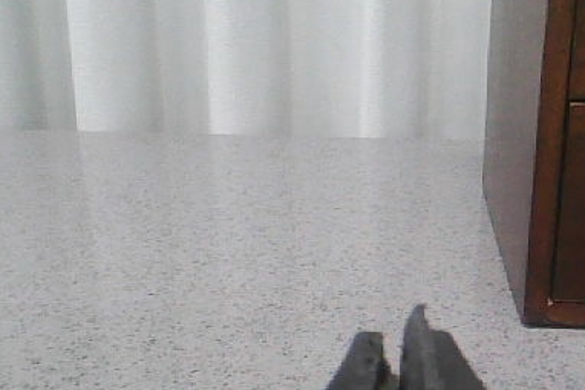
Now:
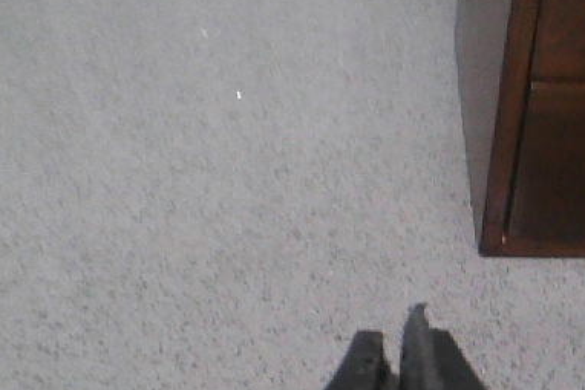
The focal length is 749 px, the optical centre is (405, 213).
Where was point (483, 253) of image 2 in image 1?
[527, 324]
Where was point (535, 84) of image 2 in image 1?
[574, 105]
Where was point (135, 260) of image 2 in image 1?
[145, 323]
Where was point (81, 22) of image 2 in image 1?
[121, 173]
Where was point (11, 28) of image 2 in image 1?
[53, 176]
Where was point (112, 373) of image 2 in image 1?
out of view
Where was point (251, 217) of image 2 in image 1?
[275, 295]
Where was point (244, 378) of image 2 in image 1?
out of view
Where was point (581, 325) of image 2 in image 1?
out of view
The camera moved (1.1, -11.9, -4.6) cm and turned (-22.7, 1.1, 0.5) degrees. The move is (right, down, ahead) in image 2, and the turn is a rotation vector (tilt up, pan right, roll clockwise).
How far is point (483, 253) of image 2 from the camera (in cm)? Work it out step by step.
In image 1: (527, 324)
Lens distortion: small
Corrected for the turn = (527, 324) rotated by (22.7, -1.1, -0.5) degrees = (514, 22)
Disparity in y = 22 - 253 = -231 px
Pixels from centre = 22 - 213 = -191 px
Depth = (focal length · move down - pixels from centre · move ahead) / disparity = (749 · (-11.9) - (-191) · (-4.6)) / (-231) = (-8913.1 - 878.6) / (-231) = -9791.7 / (-231) = 42.4 cm
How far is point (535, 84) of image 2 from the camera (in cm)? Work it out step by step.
In image 1: (574, 105)
Lens distortion: small
Corrected for the turn = (574, 105) rotated by (22.7, -1.1, -0.5) degrees = (581, -236)
Disparity in y = -236 - 84 = -320 px
Pixels from centre = -236 - 213 = -449 px
Depth = (focal length · move down - pixels from centre · move ahead) / disparity = (749 · (-11.9) - (-449) · (-4.6)) / (-320) = (-8913.1 - 2065.4) / (-320) = -10978.5 / (-320) = 34.3 cm
